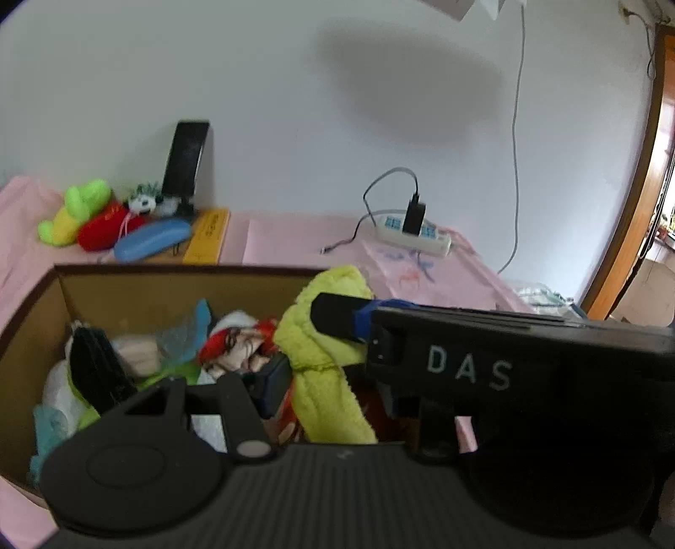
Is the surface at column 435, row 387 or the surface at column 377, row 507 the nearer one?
The surface at column 377, row 507
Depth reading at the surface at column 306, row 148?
Roughly 61.9 centimeters
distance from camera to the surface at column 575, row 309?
Roughly 77.6 centimeters
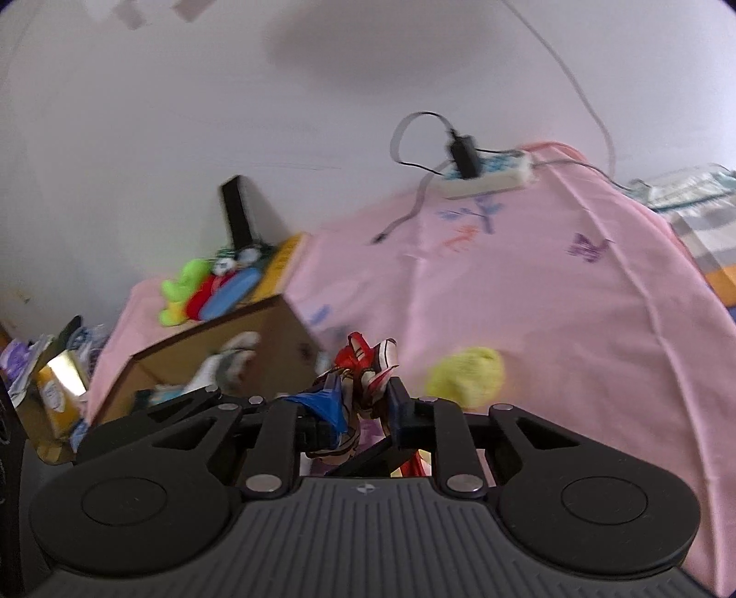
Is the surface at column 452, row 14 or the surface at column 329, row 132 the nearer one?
The surface at column 452, row 14
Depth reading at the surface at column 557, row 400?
Roughly 22.7 centimeters
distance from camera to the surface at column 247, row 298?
Roughly 63.2 centimeters
